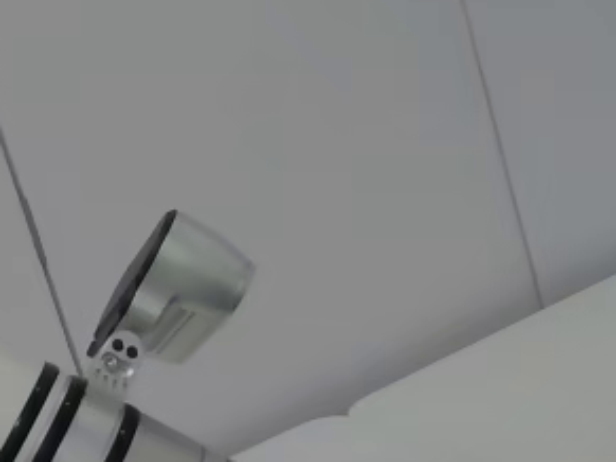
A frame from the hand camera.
<question>The surface at x=360, y=361 is how far from the surface at x=312, y=223? Report lengths in inches.</question>
<answer>4.7 in</answer>
<question>How far does the camera sit from the surface at x=612, y=51? Report lengths in inches.</question>
<answer>43.4 in</answer>
<question>100 in: is the surface at x=504, y=270 farther than that from the camera?</question>
<answer>no</answer>
<question>Can you measure the surface at x=504, y=270 to the surface at x=468, y=282? Report lengths in inches.</question>
<answer>1.4 in</answer>
<question>What's the distance between the surface at x=375, y=3 and the surface at x=578, y=32? Report lengths in inches.</question>
<answer>7.7 in</answer>
<question>What depth would a depth sensor at the camera report for the surface at x=360, y=361? Report lengths in inches.</question>
<answer>40.0 in</answer>
